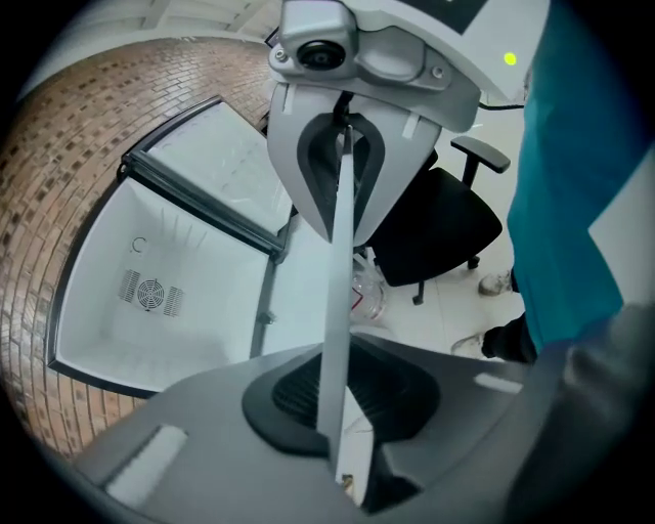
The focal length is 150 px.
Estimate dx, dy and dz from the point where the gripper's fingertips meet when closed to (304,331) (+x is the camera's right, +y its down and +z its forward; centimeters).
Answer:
(-6.2, 10.3, 20.3)

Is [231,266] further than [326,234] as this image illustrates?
Yes

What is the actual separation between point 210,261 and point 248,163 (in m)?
0.333

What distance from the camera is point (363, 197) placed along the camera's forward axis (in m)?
0.091

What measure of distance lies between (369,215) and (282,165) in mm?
64

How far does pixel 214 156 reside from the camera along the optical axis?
29.2cm

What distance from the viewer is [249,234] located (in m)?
0.373

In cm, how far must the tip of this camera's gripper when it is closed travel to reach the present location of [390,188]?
10.2

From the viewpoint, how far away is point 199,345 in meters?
0.355

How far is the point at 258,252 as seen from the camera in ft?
1.367

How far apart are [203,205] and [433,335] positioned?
1.118 meters

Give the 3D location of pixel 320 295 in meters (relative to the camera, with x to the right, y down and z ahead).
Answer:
(-0.019, 0.080, 0.334)

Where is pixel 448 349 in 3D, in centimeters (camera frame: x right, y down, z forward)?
(65.0, 49.6, 64.4)

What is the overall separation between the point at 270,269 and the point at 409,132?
453 millimetres

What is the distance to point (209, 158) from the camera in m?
0.280

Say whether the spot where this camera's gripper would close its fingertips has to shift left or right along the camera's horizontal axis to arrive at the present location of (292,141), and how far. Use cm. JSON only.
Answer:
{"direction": "left", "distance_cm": 3.0}

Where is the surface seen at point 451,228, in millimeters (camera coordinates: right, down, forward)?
(470, -116, 497)

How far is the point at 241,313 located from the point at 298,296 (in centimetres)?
18.6

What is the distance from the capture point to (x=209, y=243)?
0.377 metres

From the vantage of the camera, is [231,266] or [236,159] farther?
[231,266]

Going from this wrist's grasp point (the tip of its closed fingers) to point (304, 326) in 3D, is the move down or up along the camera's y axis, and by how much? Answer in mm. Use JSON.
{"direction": "down", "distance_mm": 95}

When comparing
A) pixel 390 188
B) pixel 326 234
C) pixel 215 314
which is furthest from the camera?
pixel 215 314

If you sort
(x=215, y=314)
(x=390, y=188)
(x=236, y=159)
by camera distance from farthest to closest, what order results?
(x=215, y=314) > (x=236, y=159) > (x=390, y=188)

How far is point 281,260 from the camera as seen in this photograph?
45.5 centimetres

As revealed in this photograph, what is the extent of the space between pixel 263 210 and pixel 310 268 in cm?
20.4

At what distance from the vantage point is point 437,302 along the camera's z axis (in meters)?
0.766

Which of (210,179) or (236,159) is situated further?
(236,159)
